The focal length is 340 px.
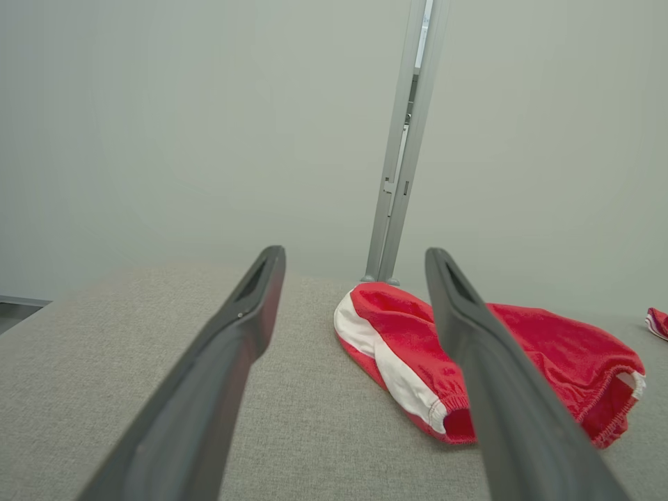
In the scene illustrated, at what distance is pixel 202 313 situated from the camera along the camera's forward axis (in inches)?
16.50

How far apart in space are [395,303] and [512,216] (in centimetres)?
61.6

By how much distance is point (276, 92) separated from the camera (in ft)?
2.461

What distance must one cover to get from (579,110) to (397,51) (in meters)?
0.458

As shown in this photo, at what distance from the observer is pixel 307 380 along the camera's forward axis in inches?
13.15

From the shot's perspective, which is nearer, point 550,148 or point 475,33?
point 475,33

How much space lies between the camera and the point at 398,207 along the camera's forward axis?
0.846 metres

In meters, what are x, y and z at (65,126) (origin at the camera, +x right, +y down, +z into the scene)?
(-0.623, -0.287, 0.772)

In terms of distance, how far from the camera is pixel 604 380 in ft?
0.926

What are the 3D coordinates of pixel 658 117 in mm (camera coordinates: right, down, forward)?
(795, -326, 764)

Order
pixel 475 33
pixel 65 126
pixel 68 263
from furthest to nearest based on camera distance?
1. pixel 68 263
2. pixel 65 126
3. pixel 475 33

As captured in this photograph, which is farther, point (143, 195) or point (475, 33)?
point (143, 195)

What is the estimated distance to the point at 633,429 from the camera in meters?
0.316

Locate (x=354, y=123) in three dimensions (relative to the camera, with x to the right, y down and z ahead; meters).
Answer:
(0.048, -0.296, 0.775)

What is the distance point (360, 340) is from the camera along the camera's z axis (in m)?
0.372

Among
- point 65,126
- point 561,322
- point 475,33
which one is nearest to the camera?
point 561,322

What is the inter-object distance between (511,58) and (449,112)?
17.6 centimetres

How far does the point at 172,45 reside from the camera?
713mm

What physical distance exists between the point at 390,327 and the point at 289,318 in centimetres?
12.8

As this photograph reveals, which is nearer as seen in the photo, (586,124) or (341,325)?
(341,325)

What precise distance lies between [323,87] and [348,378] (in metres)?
0.641

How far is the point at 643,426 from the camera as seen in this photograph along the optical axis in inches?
12.65

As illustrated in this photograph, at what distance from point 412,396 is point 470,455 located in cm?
6.4
